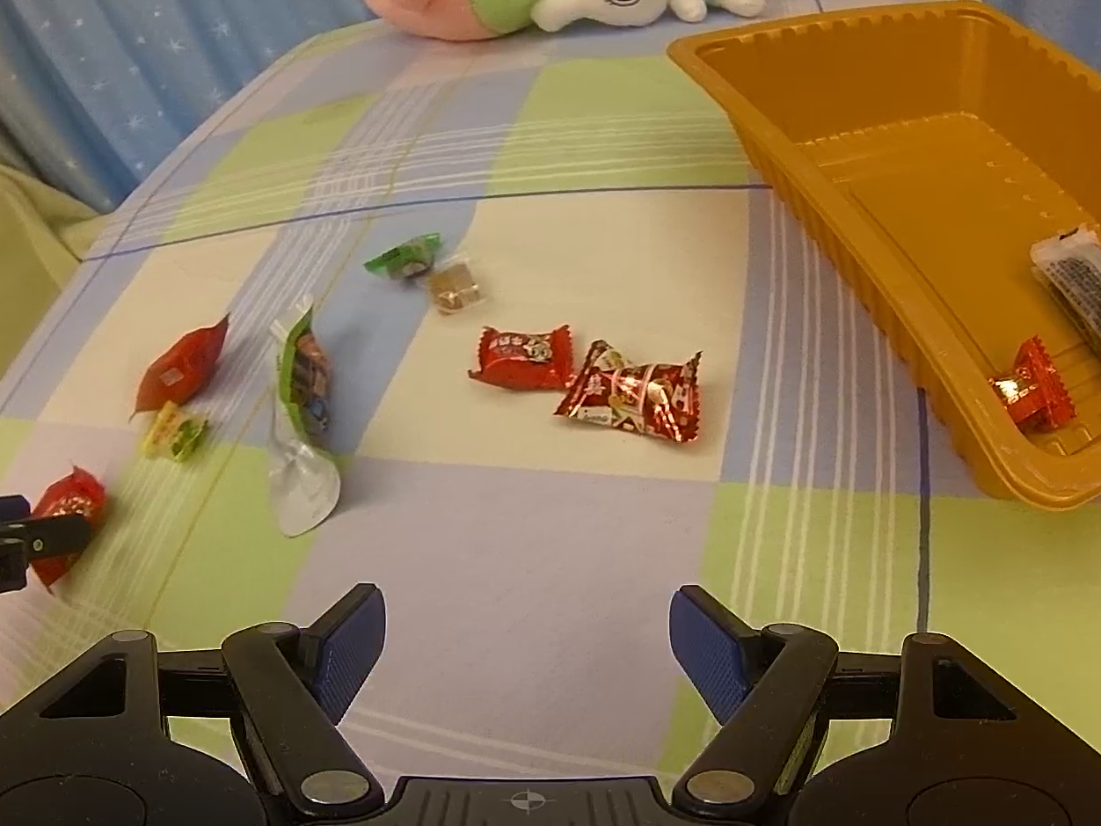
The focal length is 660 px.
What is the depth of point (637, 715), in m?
0.179
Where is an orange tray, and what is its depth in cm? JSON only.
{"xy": [931, 138], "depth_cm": 28.4}
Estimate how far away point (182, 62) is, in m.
0.822
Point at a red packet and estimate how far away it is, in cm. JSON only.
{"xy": [178, 373], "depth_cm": 30.8}
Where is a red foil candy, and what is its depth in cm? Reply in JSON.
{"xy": [648, 397], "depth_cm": 22.9}
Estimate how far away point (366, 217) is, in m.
0.377
